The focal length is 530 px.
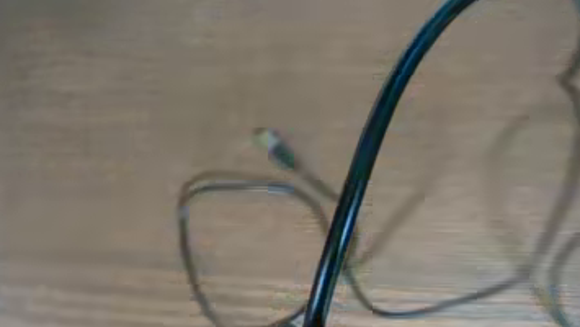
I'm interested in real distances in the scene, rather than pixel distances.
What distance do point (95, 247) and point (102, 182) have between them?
4.6cm

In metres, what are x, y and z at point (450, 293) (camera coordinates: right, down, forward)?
(0.107, 0.086, 0.348)

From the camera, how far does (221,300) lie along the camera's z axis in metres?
0.361

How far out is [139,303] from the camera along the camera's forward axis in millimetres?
366

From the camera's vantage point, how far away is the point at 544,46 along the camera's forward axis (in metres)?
0.374

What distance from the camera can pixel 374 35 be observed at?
38.6 cm

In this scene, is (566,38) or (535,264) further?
(566,38)

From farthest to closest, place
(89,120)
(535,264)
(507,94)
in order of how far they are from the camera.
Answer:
(89,120) → (507,94) → (535,264)

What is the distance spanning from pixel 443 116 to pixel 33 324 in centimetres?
31.7

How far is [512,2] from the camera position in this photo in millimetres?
382

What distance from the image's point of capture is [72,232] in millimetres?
379

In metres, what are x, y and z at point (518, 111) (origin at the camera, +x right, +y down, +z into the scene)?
(0.162, -0.036, 0.366)

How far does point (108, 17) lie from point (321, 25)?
0.531 feet

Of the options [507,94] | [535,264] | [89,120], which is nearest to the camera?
[535,264]

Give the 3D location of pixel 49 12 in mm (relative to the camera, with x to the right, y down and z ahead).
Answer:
(-184, -116, 413)

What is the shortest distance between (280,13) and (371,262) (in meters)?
0.193

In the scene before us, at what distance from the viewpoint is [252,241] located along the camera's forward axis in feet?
1.202

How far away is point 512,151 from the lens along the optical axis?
362mm

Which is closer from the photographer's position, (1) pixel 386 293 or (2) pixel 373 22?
(1) pixel 386 293

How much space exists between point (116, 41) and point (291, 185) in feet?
0.565

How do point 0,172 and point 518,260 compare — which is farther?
point 0,172

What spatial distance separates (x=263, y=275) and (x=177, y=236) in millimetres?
66

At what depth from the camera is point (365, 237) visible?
360 millimetres
